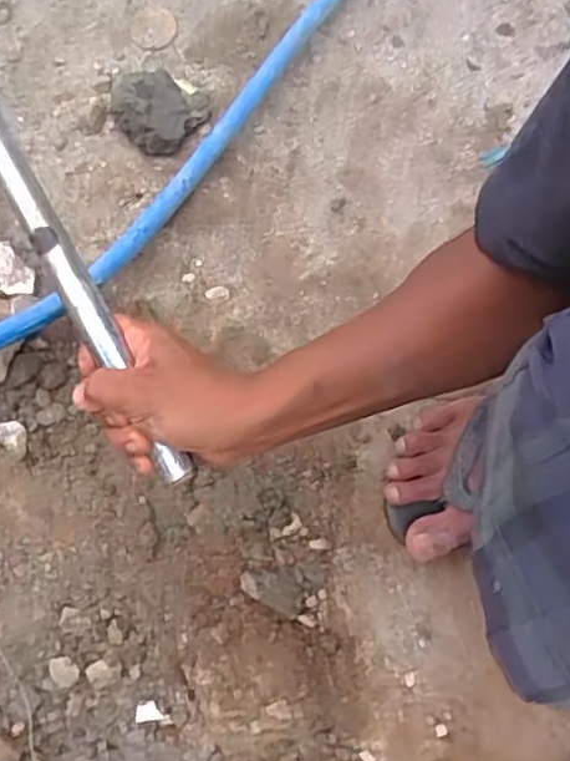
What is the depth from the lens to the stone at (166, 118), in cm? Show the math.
Opposite edges: (110, 113), (210, 113)
True span across the line of sight ~ 11.0 cm
Span in pixels = 210 - 110 = 100 px
Focal length ~ 700 px
Distance from the camera = focal length * true span / span in pixels = 700 * 11.0 / 100 = 77.0 cm
